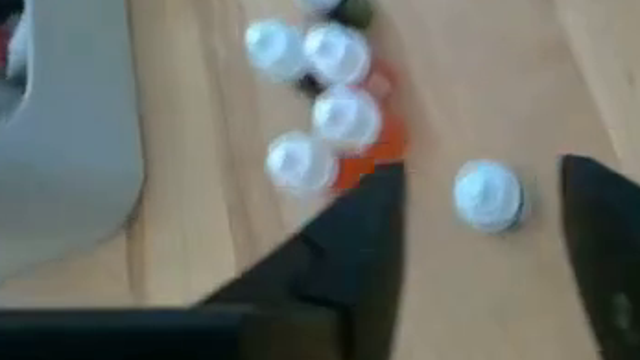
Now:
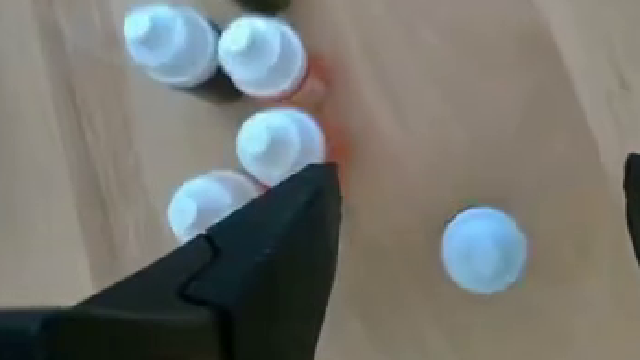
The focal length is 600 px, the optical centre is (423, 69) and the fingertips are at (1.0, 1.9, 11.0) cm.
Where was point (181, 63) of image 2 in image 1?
[283, 66]
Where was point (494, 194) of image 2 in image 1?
[515, 164]
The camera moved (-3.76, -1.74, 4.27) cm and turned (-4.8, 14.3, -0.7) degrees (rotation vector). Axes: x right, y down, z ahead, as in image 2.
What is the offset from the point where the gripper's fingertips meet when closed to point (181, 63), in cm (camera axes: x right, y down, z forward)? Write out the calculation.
In image 1: (283, 66)
Lens distortion: small
Corrected for the turn = (283, 66) rotated by (4.8, -14.3, 0.7) degrees = (111, 10)
Parallax in x = 111 - 181 = -70 px
Pixels from centre = 111 - 423 = -312 px
Depth = (focal length * move right - pixels from centre * move ahead) / parallax = (600 * (-3.76) - (-312) * 4.27) / (-70) = (-2256 - (-1332.24)) / (-70) = -923.76 / (-70) = 13.2 cm
Right of the camera = (x - centre x) * depth / focal length = (181 - 423) * 13.2 / 600 = -5.3 cm
Down from the camera = (y - centre y) * depth / focal length = (63 - 69) * 13.2 / 600 = -0.1 cm
Offset = (right, down, depth) - fingertips = (-5.3, -0.1, 13.2) - (1.0, 1.9, 11.0) = (-6.3, -2.0, 2.2) cm
Would closing now pinch that exact spot? no
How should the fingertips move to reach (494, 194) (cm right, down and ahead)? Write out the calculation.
In image 1: (515, 164)
Lens distortion: small
Corrected for the turn = (515, 164) rotated by (4.8, -14.3, 0.7) degrees = (363, 113)
Parallax in x = 363 - 494 = -131 px
Pixels from centre = 363 - 423 = -60 px
Depth = (focal length * move right - pixels from centre * move ahead) / parallax = (600 * (-3.76) - (-60) * 4.27) / (-131) = (-2256 - (-256.2)) / (-131) = -1999.8 / (-131) = 15.3 cm
Right of the camera = (x - centre x) * depth / focal length = (494 - 423) * 15.3 / 600 = 1.8 cm
Down from the camera = (y - centre y) * depth / focal length = (194 - 69) * 15.3 / 600 = 3.2 cm
Offset = (right, down, depth) - fingertips = (1.8, 3.2, 15.3) - (1.0, 1.9, 11.0) = (0.8, 1.3, 4.3) cm
Would closing now pinch that exact spot? no
